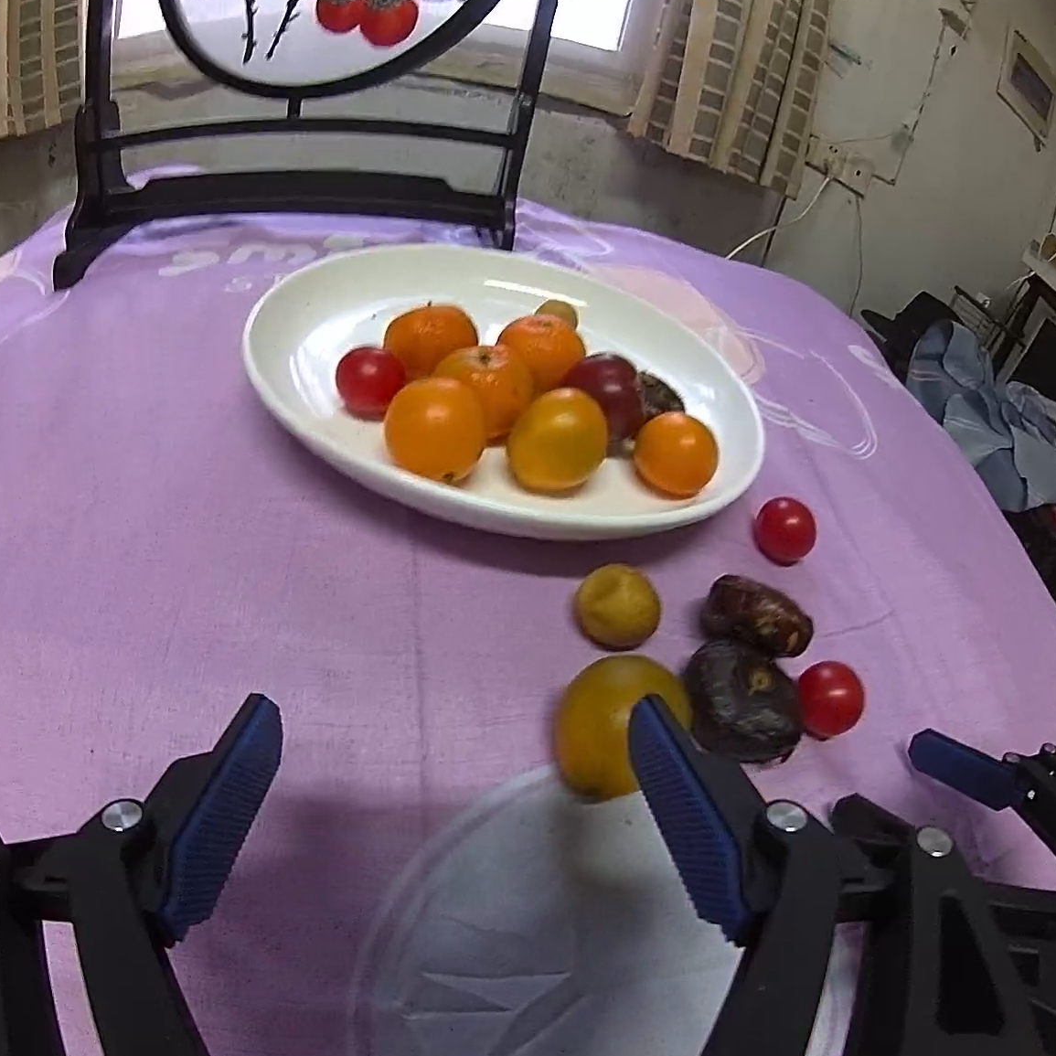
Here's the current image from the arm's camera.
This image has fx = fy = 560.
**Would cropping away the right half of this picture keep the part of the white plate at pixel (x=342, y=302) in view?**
yes

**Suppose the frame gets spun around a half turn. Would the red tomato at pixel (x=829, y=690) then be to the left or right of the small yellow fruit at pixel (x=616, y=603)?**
left

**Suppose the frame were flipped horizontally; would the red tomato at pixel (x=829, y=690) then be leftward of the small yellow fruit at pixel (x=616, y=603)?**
yes

